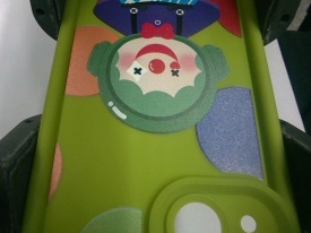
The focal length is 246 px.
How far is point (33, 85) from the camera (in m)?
0.18
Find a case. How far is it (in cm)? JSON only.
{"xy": [155, 144], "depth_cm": 7.0}
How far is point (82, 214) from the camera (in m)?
0.06
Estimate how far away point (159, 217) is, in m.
0.06
